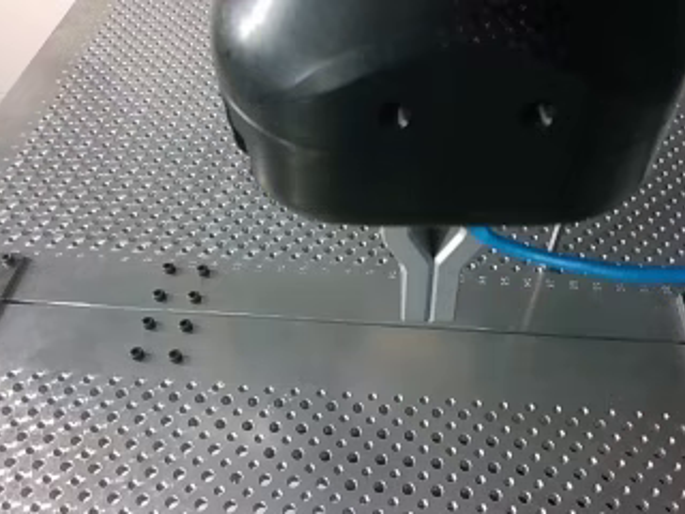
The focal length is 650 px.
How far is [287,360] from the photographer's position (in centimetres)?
51.8

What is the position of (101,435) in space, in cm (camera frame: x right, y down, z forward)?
(-17.4, 13.0, 48.1)

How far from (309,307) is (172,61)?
0.422 m

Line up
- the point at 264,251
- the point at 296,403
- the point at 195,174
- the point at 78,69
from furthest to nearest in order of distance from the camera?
1. the point at 78,69
2. the point at 195,174
3. the point at 264,251
4. the point at 296,403

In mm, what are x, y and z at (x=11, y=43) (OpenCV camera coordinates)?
(-872, -562, 1797)

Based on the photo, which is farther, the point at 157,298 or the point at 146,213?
the point at 146,213

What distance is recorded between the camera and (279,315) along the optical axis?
0.549m

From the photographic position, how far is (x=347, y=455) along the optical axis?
1.519ft

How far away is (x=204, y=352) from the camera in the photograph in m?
0.527

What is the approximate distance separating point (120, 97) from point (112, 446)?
1.439ft

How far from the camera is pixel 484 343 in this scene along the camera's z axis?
1.716ft

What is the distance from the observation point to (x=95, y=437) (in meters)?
0.480

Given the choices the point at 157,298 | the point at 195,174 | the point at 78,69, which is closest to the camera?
the point at 157,298

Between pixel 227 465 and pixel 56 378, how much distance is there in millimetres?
157

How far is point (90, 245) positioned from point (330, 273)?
22.2cm

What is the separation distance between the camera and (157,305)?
55.9cm

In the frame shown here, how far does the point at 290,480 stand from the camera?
1.494 ft

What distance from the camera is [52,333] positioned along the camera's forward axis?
0.544 m

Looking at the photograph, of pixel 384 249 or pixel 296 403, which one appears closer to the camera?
pixel 296 403

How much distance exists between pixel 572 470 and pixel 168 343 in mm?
325

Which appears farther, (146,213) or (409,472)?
(146,213)

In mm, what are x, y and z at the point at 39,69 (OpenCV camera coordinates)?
(-358, -221, 803)

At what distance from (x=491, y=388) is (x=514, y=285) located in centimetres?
10.8
